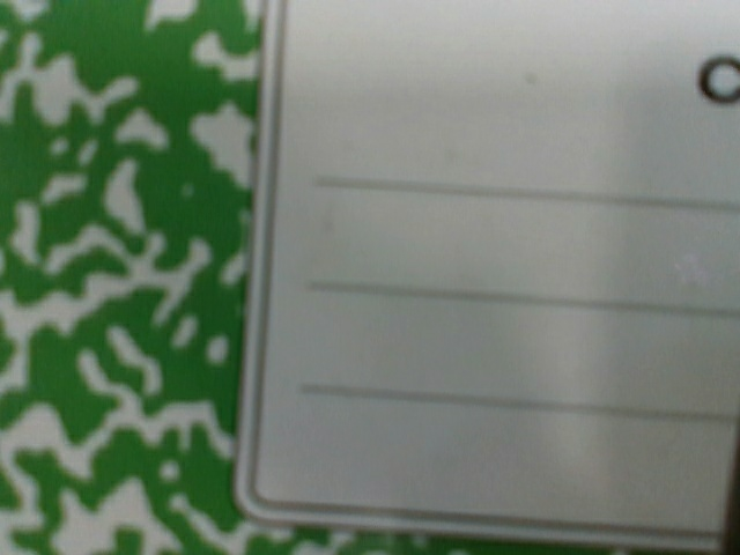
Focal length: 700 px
What's the camera depth reading for point x=68, y=245? Roughly is fine. Use a full sentence. The distance between the lens and point x=68, y=245 is 2 inches.
Report the point-to-point distance between point x=154, y=253 and point x=533, y=394. Roughly is fine. Use a full sentence. The real-world distance between point x=154, y=253 and point x=533, y=394 is approximately 1 inch.
what depth is point x=191, y=311 at
Roughly is fine. Use a full sentence. The distance from the camera to point x=191, y=311 is 2 inches.
What's the 3D distance point x=427, y=138 to point x=291, y=468? Roughly is fine. Use a full sentence. Point x=291, y=468 lies at a distance from point x=427, y=138 of about 1 inch.
distance from camera to point x=533, y=394? Roughly is fine. Use a full sentence. Point x=533, y=394 has a depth from the camera of 2 inches.
